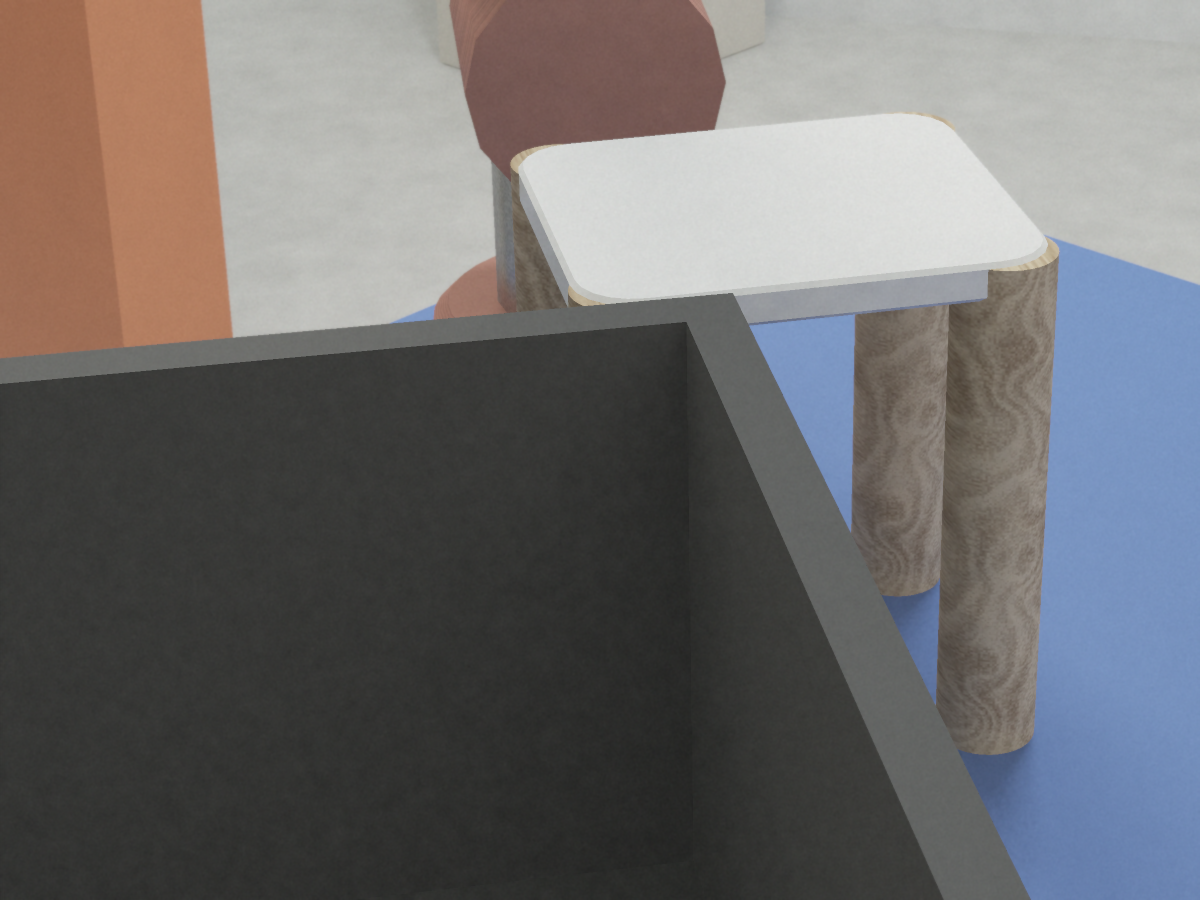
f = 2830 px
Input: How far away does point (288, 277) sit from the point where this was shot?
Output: That's 273.1 centimeters.
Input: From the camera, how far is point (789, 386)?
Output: Close to 75.2 centimeters.
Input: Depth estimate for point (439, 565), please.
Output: Point (439, 565) sits about 51.9 centimeters away.
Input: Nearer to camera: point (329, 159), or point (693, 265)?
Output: Point (693, 265), it seems.
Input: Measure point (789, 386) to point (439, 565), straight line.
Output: It's about 24.9 centimeters.
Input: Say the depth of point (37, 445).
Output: It's roughly 49.5 centimeters from the lens.
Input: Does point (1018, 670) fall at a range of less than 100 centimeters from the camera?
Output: yep
